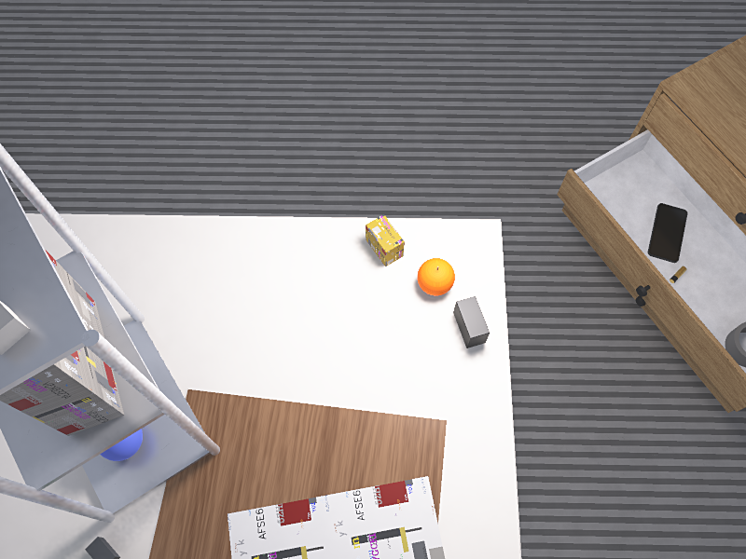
[INFO] the block at (101, 550) → the box at (384, 240) length: 61.3 centimetres.
[INFO] sensor-to-box at (384, 240) distance: 116.6 centimetres.
[INFO] depth of the block at (101, 550): 101.0 centimetres.
